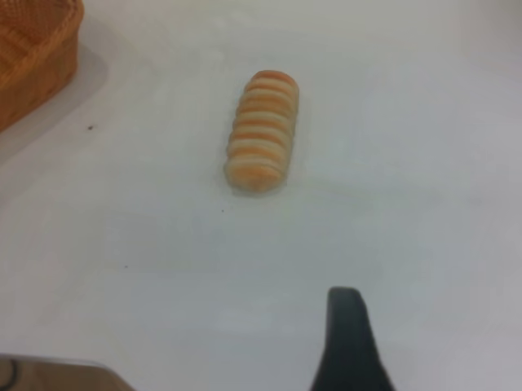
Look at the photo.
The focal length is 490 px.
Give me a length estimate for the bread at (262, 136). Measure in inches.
5.3 in
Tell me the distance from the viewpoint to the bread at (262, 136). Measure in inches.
19.3 in
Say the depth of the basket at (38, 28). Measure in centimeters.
57.2 cm
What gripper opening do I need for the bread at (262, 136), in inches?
2.5 in
